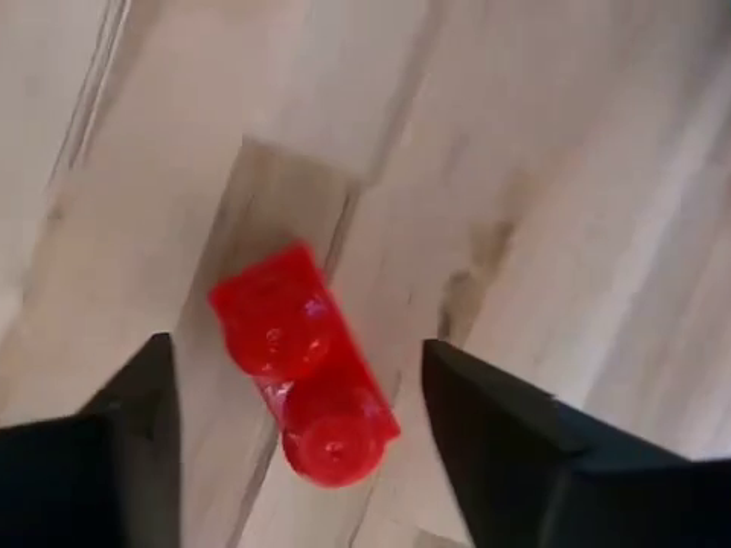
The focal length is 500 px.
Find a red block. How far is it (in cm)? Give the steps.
Position in the image: (293, 349)
Endpoints: (263, 394), (357, 347)
Size in the image = sqrt((357 - 263)^2 + (394 - 347)^2) = 105 px
Physical size ≈ 2.7 cm
Depth = focal length * physical size / size in the image = 500 * 2.7 / 105 = 12.9 cm
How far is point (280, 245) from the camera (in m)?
0.15
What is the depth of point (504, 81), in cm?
14.2
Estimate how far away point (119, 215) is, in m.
0.15
